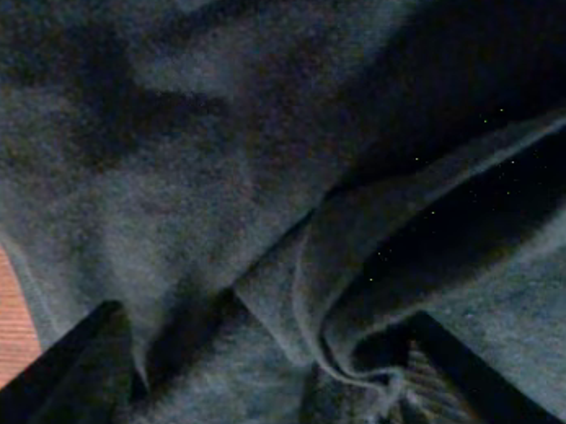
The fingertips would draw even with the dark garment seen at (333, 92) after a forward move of 1.1 centimetres.
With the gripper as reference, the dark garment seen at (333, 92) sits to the right.
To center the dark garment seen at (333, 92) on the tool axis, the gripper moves 1.3 centimetres right and 4.1 centimetres up.
